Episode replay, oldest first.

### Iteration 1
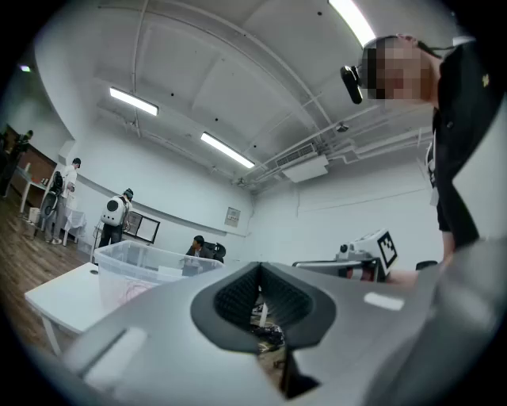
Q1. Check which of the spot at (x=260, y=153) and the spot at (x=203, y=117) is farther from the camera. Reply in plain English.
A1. Comparing the spot at (x=260, y=153) with the spot at (x=203, y=117), the object at greater depth is the spot at (x=260, y=153).

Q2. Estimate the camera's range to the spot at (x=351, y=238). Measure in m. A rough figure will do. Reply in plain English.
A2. The range from the camera to the spot at (x=351, y=238) is 1.7 metres.

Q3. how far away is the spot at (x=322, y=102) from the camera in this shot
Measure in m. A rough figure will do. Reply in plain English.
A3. From the look of it, the spot at (x=322, y=102) is 1.5 metres from the camera.


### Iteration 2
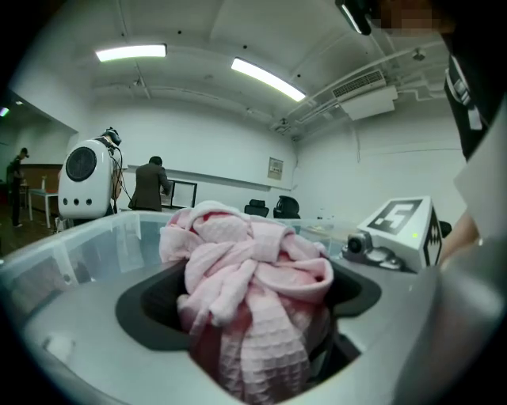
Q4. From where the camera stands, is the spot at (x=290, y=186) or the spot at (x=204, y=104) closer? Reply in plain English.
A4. Of the spot at (x=290, y=186) and the spot at (x=204, y=104), nearest the camera position is the spot at (x=204, y=104).

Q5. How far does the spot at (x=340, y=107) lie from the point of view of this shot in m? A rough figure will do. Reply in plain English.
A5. The spot at (x=340, y=107) appears at a camera distance of 1.9 metres.

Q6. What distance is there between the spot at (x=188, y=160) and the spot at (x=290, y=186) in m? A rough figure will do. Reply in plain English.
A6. The Euclidean distance from the spot at (x=188, y=160) to the spot at (x=290, y=186) measures 2.7 metres.

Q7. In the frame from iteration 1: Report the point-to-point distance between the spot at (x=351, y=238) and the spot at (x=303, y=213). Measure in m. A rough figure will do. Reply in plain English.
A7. The spot at (x=351, y=238) and the spot at (x=303, y=213) sit about 1.2 metres from each other.

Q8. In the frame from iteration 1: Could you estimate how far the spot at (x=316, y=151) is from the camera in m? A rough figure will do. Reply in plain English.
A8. The spot at (x=316, y=151) has a depth from the camera of 1.9 metres.

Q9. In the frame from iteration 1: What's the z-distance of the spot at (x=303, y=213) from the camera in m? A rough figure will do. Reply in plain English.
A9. Measured from the camera, the spot at (x=303, y=213) is 2.6 metres away.

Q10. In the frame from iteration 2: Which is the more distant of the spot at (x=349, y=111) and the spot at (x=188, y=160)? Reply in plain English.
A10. Ranking the spot at (x=349, y=111) and the spot at (x=188, y=160) by depth, the farther comes out as the spot at (x=188, y=160).

